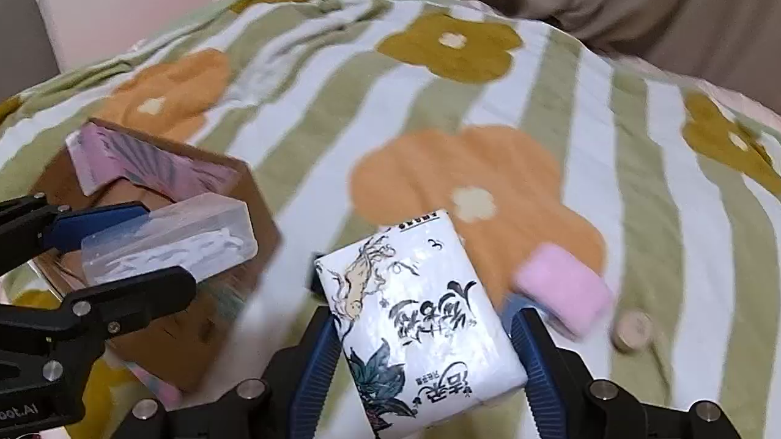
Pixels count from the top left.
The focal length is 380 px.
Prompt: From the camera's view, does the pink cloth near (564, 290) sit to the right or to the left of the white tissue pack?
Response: right

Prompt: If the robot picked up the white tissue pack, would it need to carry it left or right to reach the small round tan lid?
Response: right

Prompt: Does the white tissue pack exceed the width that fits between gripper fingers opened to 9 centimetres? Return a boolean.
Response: false

